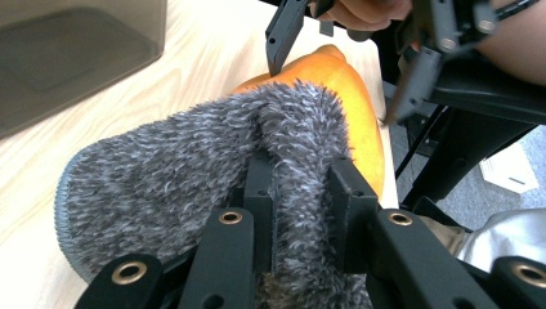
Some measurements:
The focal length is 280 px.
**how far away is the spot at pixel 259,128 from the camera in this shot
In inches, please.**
3.9 inches.

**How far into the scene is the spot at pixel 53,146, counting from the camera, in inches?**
8.1 inches.

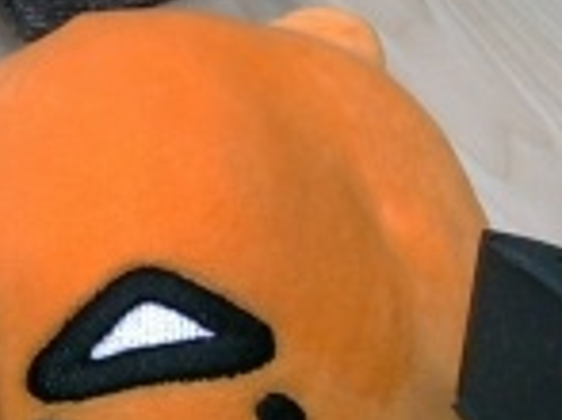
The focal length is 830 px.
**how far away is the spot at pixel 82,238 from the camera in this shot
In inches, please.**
3.5 inches.

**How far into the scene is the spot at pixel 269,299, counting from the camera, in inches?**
3.6 inches.

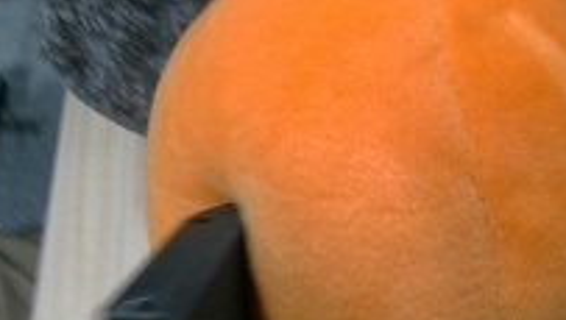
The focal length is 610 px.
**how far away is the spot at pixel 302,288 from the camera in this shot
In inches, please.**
3.2 inches.

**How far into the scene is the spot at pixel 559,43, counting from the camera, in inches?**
3.2 inches.

